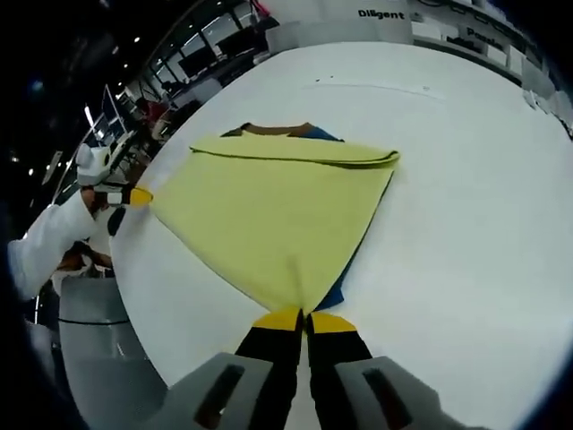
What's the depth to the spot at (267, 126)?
about 27.2 cm
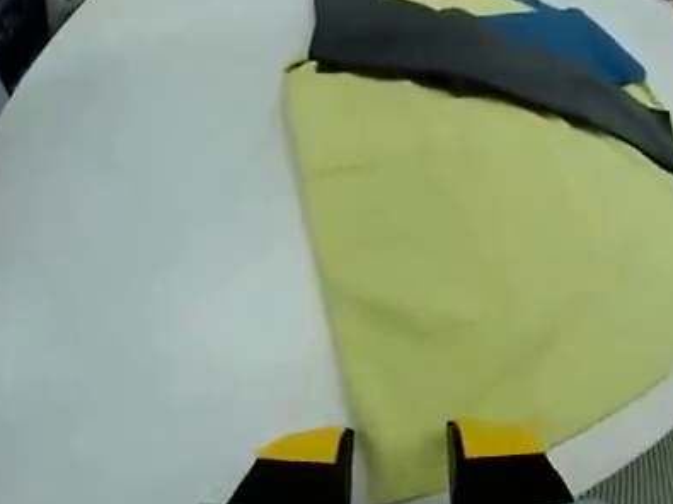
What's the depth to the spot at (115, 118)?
about 24.4 cm
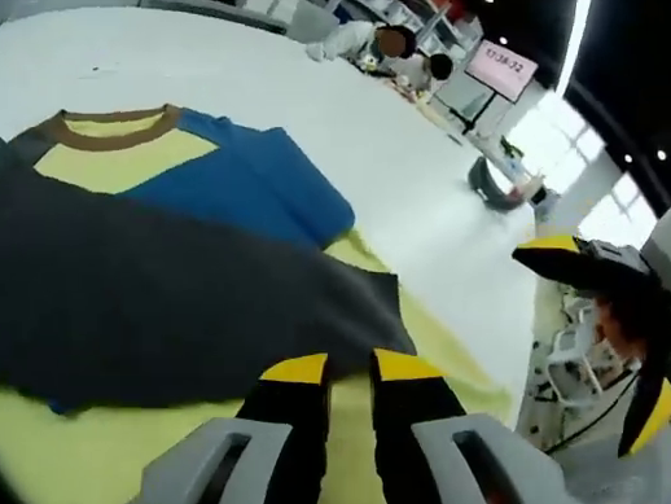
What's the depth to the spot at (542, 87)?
about 342.9 cm
